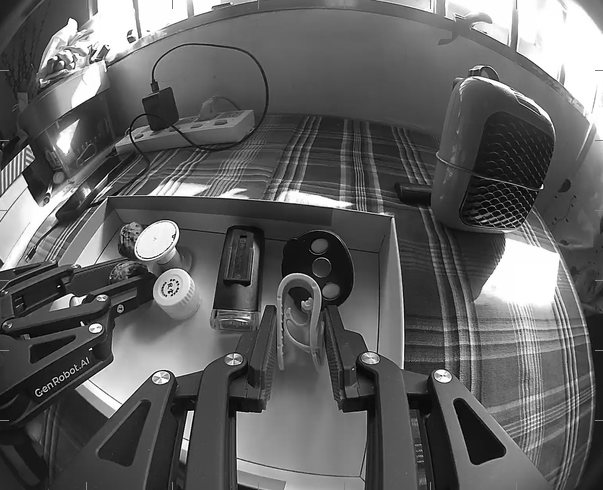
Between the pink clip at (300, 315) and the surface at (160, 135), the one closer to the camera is the pink clip at (300, 315).
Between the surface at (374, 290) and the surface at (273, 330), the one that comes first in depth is the surface at (273, 330).
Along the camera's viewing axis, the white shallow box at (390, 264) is 5.0 in out.
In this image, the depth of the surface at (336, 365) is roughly 2.9 in.
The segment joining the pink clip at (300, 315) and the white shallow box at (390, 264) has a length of 2.2 in.
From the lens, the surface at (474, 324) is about 4.9 in away.
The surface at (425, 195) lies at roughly 8.0 in from the camera.
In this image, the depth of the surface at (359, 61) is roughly 10.9 in.
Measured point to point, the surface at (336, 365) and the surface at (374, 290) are 3.0 in apart.
